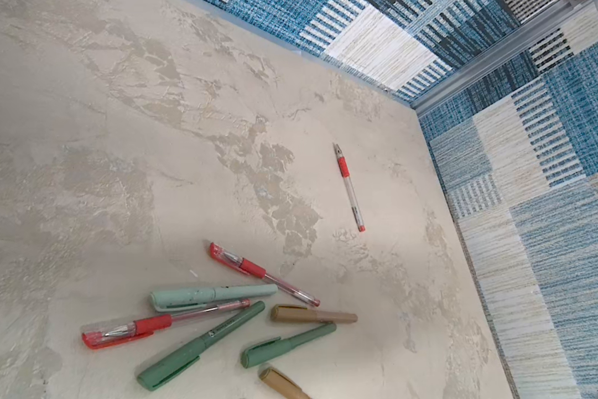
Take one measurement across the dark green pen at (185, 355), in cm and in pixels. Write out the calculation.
True span ≈ 13.3 cm
Edges: (141, 385), (264, 305)
Apparent span = √((264 − 141)² + (385 − 305)²) = 147 px
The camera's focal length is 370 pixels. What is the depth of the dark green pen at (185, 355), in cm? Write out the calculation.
Distance from the camera = focal length × true span ÷ apparent span = 370 × 13.3 ÷ 147 = 33.5 cm
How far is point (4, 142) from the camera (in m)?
0.280
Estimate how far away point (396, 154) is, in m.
0.742
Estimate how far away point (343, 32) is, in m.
0.657
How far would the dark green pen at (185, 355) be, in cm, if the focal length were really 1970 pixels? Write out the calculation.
Distance from the camera = focal length × true span ÷ apparent span = 1970 × 13.3 ÷ 147 = 178.2 cm
